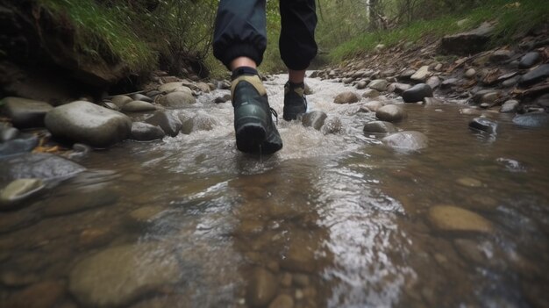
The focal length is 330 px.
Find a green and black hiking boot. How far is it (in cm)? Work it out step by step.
Position in the image: (253, 117)
Opposite edges: (242, 75), (263, 153)
Apparent size = sqrt((263 - 242)**2 + (153 - 75)**2) = 81 px
Physical size ~ 17.5 cm
Depth = focal length * physical size / apparent size = 330 * 17.5 / 81 = 71.3 cm
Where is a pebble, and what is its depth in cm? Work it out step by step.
Position in the image: (458, 220)
Opposite edges: (428, 214), (493, 227)
Apparent size = sqrt((493 - 428)**2 + (227 - 214)**2) = 66 px
Physical size ~ 9.8 cm
Depth = focal length * physical size / apparent size = 330 * 9.8 / 66 = 49.0 cm
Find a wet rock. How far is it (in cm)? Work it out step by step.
Position in the image: (88, 124)
Opposite edges: (45, 118), (131, 130)
Apparent size = sqrt((131 - 45)**2 + (130 - 118)**2) = 87 px
Physical size ~ 23.9 cm
Depth = focal length * physical size / apparent size = 330 * 23.9 / 87 = 90.7 cm
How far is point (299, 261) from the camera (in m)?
0.438
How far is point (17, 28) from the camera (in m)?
0.989
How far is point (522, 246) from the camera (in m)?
0.438
